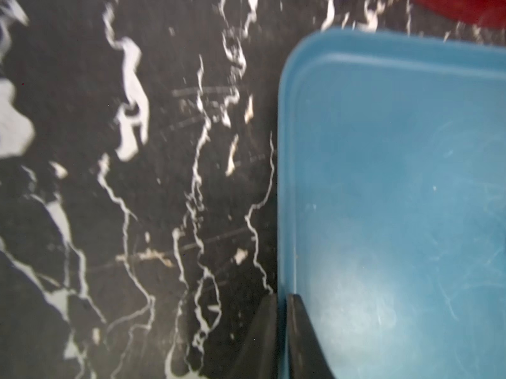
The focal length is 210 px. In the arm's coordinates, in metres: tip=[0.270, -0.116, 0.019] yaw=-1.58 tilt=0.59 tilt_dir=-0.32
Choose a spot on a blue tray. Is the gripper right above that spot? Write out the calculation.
Blue tray: at (437, 140)
Going straight down, the gripper lands at: (281, 300)
Offset right in the image ≈ 0.089 m
Offset up in the image ≈ 0.076 m
Image right, in the arm's axes = (cos(yaw), sin(yaw)) = (cos(-1.58), sin(-1.58)) = (-0.009, -1.000)
Image up, in the arm's axes = (-sin(yaw), cos(yaw)) = (1.000, -0.009)
Move = offset right · image right + offset up · image up = 0.089 · (-0.009, -1.000) + 0.076 · (1.000, -0.009) = (0.075, -0.090) m
New position = tip + move = (0.270, -0.116) + (0.075, -0.090) = (0.345, -0.206) m
Length of the move = √(0.075² + (-0.090)²) = 0.117 m
Lined up (within 0.02 m)? 0.117 ≥ 0.02, so no
